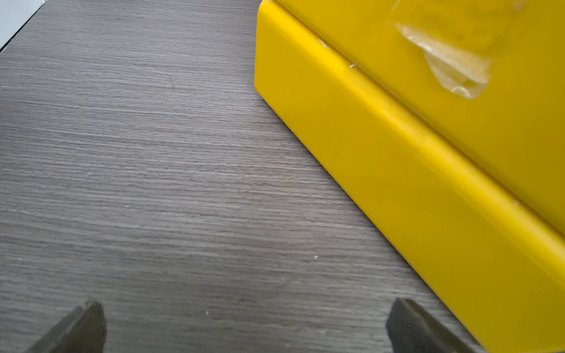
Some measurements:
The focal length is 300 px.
Question: How much distance separates the camera from the spot at pixel column 52, row 49?
Answer: 24.6 cm from the camera.

Question: Which one's nearer, the spot at pixel column 547, row 119 or the spot at pixel column 71, row 336?
Answer: The spot at pixel column 71, row 336 is in front.

Question: am i right that the spot at pixel column 278, row 185 is further from camera than the spot at pixel column 440, row 162
Reply YES or NO.
Answer: YES

